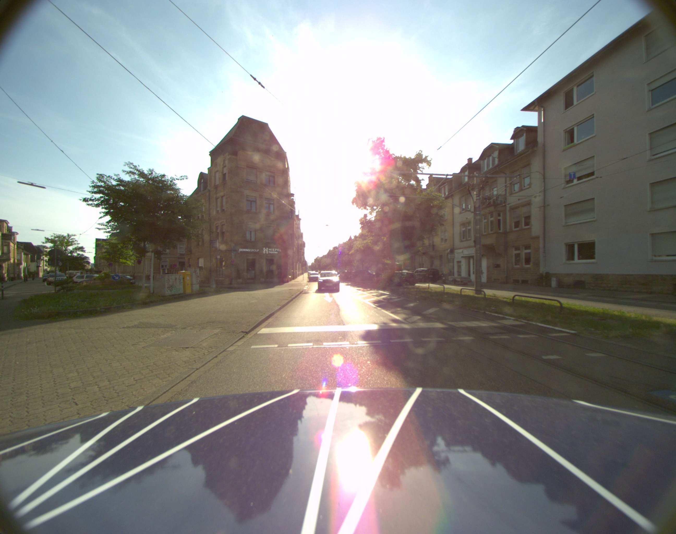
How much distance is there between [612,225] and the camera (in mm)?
15266

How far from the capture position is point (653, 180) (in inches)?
528

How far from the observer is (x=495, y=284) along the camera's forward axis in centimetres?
2484

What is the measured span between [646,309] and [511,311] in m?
6.80

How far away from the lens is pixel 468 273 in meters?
29.5

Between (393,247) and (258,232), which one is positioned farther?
(258,232)

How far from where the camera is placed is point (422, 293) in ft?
50.5

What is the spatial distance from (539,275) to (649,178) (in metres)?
8.69

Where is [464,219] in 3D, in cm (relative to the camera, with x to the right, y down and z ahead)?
(1568, -629, 2984)

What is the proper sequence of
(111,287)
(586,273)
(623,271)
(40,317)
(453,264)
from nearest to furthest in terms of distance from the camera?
(40,317), (623,271), (586,273), (111,287), (453,264)

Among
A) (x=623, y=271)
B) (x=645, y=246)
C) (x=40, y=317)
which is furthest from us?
(x=623, y=271)

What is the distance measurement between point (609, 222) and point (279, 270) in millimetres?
29392

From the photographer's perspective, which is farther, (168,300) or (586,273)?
(586,273)

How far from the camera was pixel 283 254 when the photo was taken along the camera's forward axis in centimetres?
3055

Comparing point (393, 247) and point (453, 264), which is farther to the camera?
point (453, 264)

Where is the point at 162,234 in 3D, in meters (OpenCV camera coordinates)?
(-10.45, -2.06, 14.01)

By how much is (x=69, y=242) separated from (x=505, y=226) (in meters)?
78.9

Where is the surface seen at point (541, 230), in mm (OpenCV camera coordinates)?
(16966, -3263, 19909)

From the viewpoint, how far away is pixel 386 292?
58.9 feet

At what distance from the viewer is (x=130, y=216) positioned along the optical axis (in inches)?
485

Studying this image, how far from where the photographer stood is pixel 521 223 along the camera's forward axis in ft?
71.7

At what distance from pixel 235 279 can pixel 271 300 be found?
17118 millimetres

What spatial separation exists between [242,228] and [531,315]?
27.4 meters
